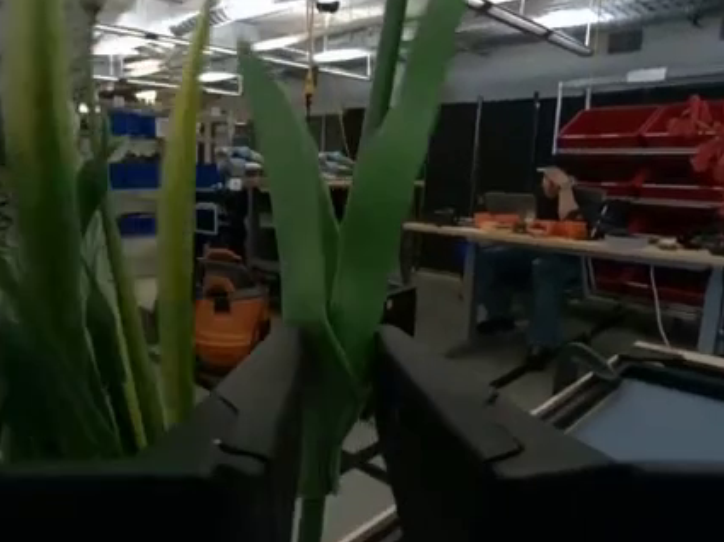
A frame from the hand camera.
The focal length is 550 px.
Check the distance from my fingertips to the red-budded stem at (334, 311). Roughly 1.3 centimeters
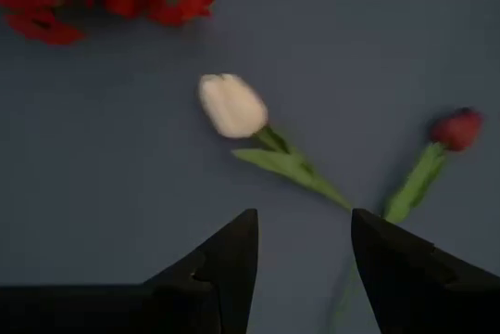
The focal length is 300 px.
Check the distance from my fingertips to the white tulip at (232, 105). Roughly 11.2 centimeters
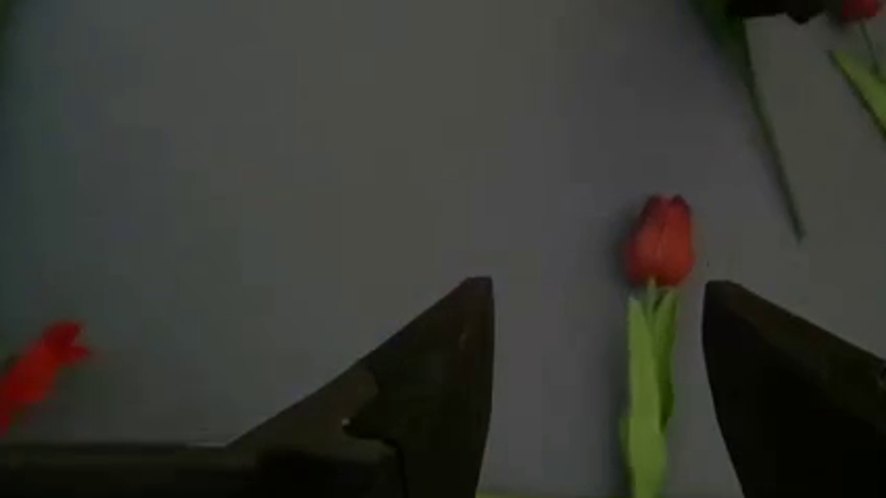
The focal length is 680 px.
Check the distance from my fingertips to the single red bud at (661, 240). Roughly 21.0 centimeters
